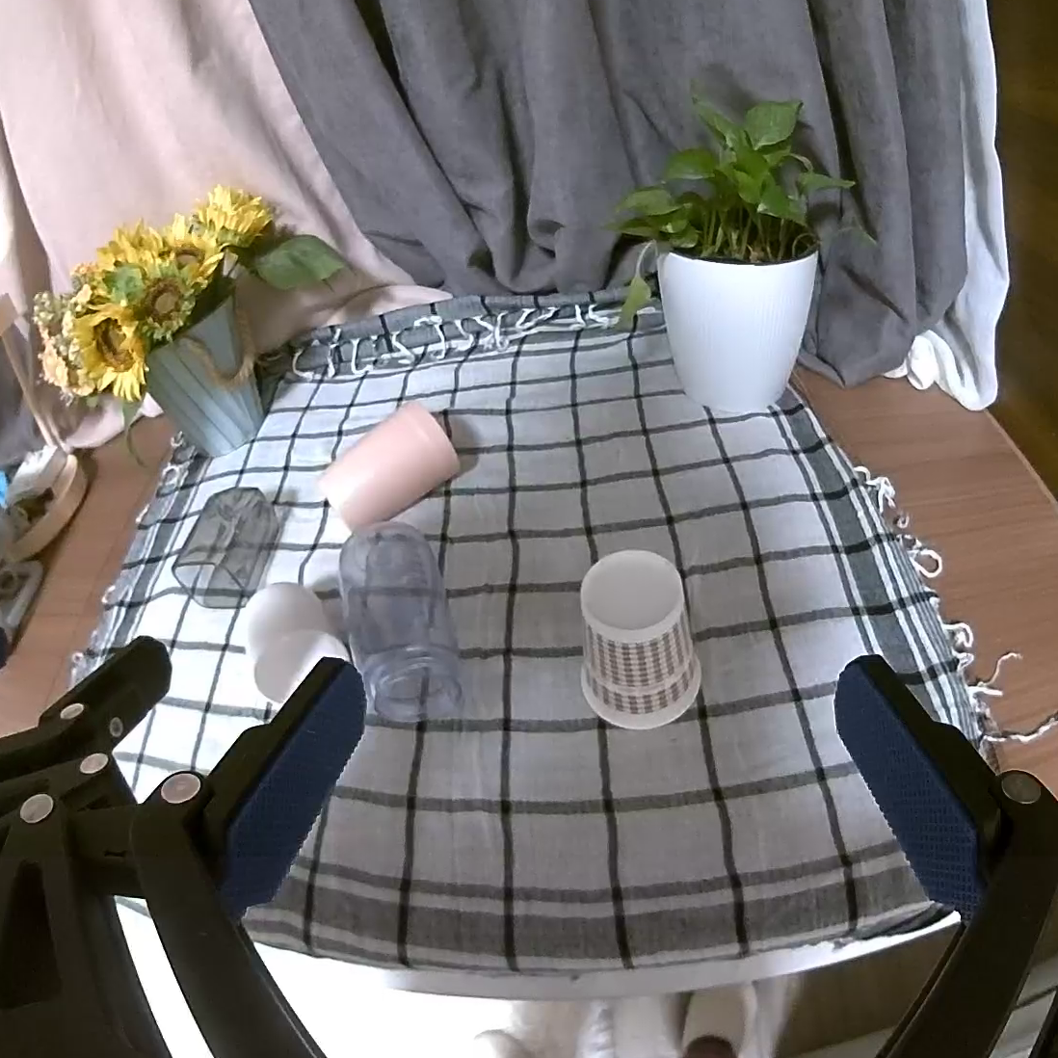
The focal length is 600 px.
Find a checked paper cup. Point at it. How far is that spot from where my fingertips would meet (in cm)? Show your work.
Where the fingertips would meet: pixel (604, 656), depth ≈ 12.9 cm
Checked paper cup: pixel (640, 642), depth ≈ 28.3 cm
Forward = object depth − fingertip depth = 28.3 − 12.9 = 15.4 cm
Right of the fingertips ≈ 1.9 cm
Down from the fingertips ≈ 3.6 cm
Total distance = √(forward² + right² + down²) = √(15.4² + 1.9² + 3.6²) = 15.9 cm
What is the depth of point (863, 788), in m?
0.286
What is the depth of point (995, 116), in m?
0.369
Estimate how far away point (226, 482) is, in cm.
54.2
